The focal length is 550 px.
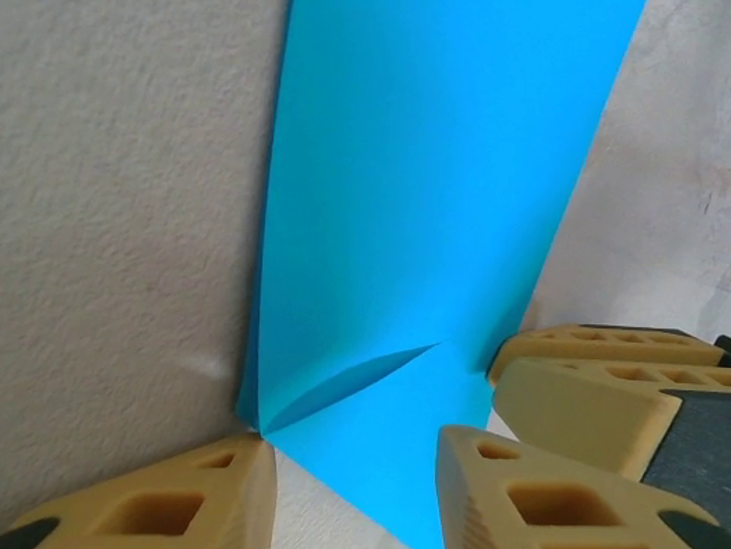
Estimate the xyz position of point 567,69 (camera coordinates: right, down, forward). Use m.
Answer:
(0.048, -0.048, 0.128)

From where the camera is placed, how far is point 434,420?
0.146 m

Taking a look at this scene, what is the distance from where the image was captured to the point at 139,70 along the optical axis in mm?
60

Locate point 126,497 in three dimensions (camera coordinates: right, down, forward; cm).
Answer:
(-3.1, 2.9, 7.1)

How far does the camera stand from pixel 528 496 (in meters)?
0.074

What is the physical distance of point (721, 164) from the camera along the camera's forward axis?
27.4cm

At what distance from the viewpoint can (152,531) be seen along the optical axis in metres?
0.074

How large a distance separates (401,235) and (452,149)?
20 millimetres

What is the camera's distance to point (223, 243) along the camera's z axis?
77mm

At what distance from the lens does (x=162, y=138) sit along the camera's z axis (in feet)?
0.211

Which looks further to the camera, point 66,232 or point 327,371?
point 327,371

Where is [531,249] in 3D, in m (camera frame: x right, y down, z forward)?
(0.045, -0.007, 0.150)

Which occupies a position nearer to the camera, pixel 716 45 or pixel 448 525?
pixel 448 525

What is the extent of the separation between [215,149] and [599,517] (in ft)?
0.219

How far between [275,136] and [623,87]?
0.401ft

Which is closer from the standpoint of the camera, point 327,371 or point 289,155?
point 289,155

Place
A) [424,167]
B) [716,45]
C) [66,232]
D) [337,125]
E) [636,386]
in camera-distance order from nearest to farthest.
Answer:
[66,232]
[337,125]
[424,167]
[636,386]
[716,45]

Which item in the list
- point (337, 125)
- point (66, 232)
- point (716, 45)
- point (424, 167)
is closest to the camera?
point (66, 232)

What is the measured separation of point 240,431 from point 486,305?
74 mm

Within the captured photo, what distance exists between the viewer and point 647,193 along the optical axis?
0.671 ft

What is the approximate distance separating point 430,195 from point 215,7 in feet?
0.187

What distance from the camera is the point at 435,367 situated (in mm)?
136

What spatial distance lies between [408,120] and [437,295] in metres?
0.044
